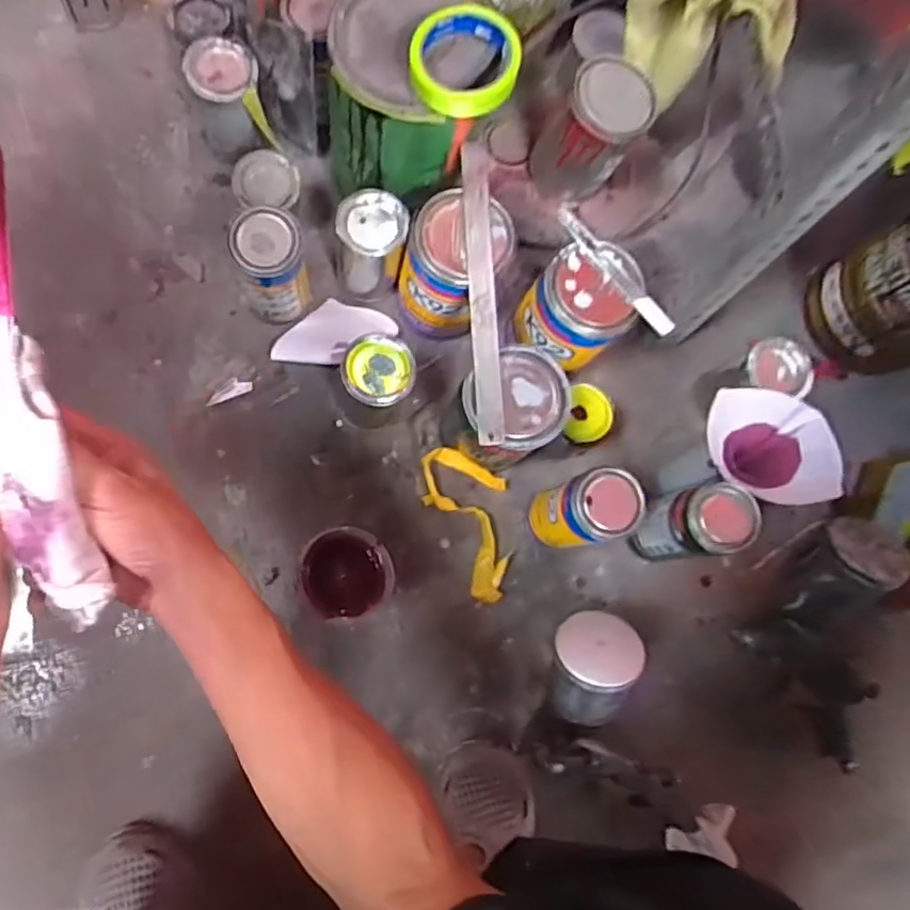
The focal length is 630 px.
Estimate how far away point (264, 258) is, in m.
0.64
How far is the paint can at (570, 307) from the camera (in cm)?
67.1
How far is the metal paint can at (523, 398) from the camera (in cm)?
67.8
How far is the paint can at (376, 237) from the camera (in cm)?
71.1
